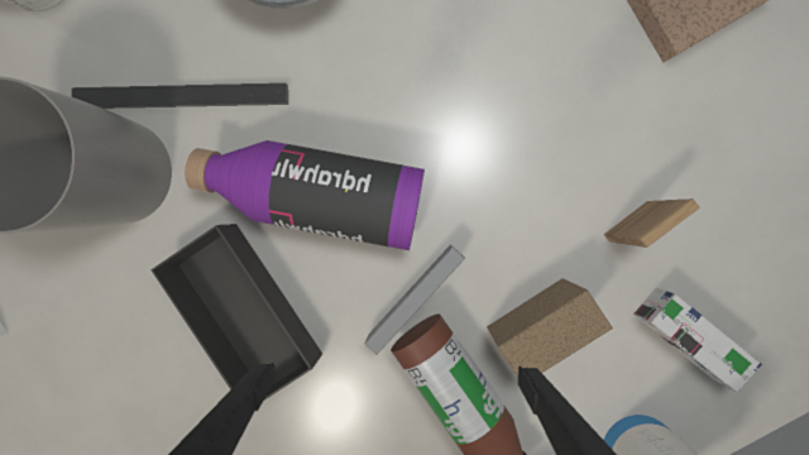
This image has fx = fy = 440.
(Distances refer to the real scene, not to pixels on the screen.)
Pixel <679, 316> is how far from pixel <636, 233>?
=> 7.2 centimetres
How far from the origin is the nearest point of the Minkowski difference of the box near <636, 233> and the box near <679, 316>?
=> 4.9 centimetres
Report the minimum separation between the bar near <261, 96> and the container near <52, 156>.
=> 0.9 centimetres
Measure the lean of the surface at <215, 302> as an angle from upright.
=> 90 deg
